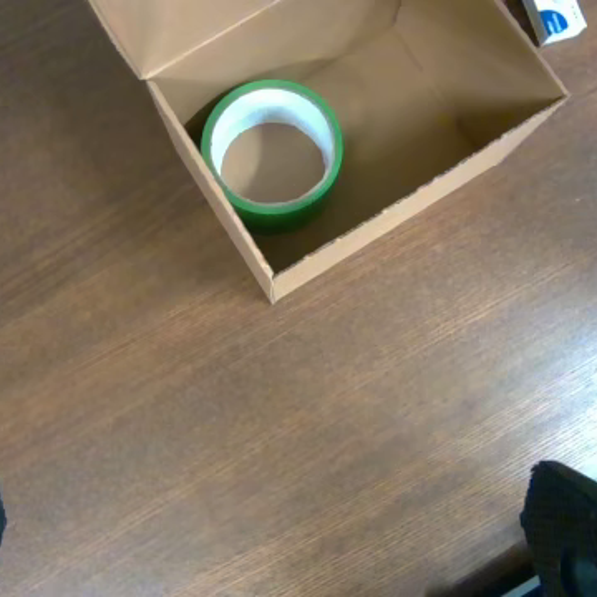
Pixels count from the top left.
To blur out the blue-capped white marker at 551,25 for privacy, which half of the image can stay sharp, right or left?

Left.

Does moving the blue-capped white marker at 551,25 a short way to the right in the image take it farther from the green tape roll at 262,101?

Yes.

